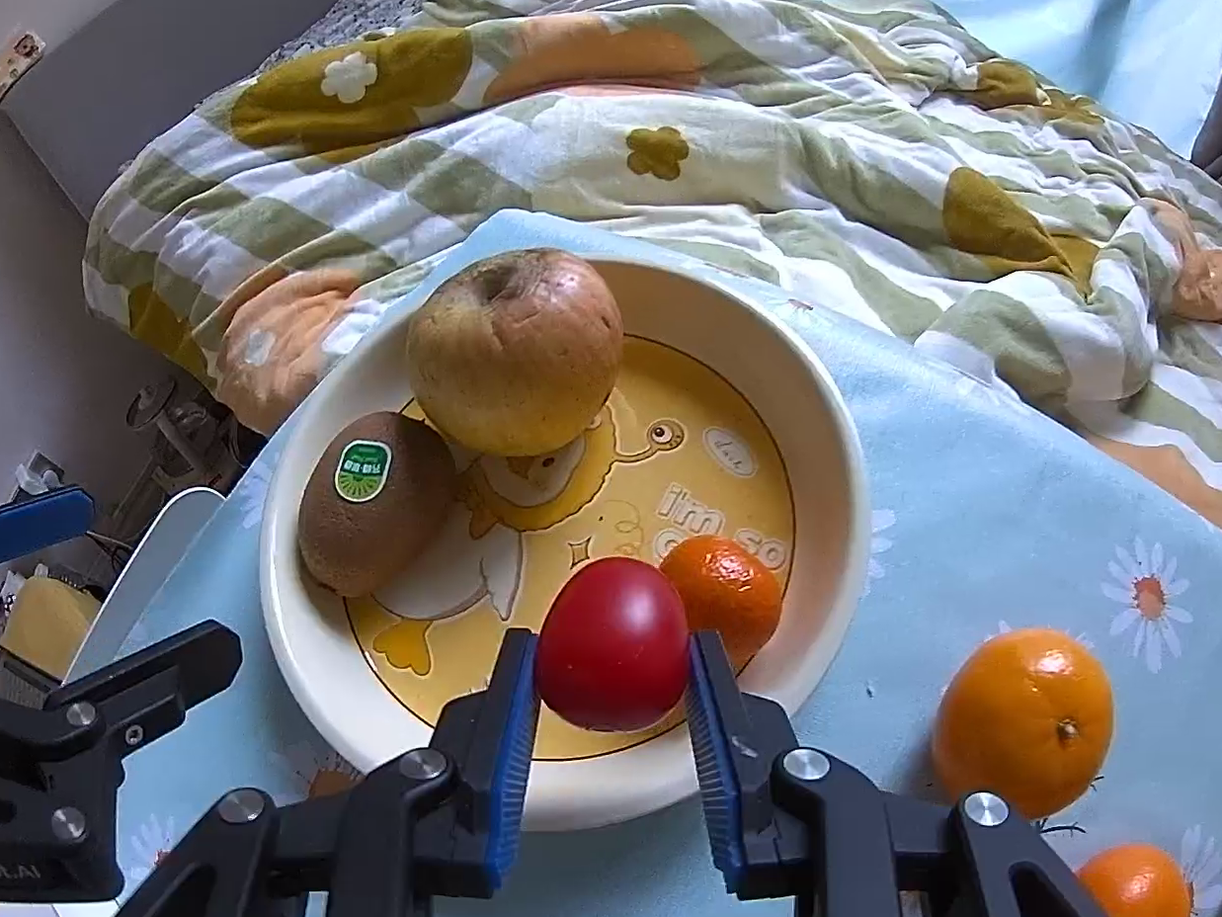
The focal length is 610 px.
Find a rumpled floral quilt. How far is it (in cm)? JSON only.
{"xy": [607, 108], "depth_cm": 56.4}
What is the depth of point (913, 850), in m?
0.060
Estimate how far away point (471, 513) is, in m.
0.214
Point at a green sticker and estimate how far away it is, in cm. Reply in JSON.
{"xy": [364, 468], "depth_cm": 18.4}
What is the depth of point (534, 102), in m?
0.587
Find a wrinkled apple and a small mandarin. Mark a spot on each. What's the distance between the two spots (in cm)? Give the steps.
Wrinkled apple: at (514, 351), depth: about 16.7 cm
Small mandarin: at (721, 588), depth: about 15.5 cm
Offset across the image: about 8.6 cm
Depth offset = 16.7 - 15.5 = 1.2 cm
Total distance = sqrt(offset across the image^2 + depth offset^2) = sqrt(8.6^2 + 1.2^2) = 8.7 cm
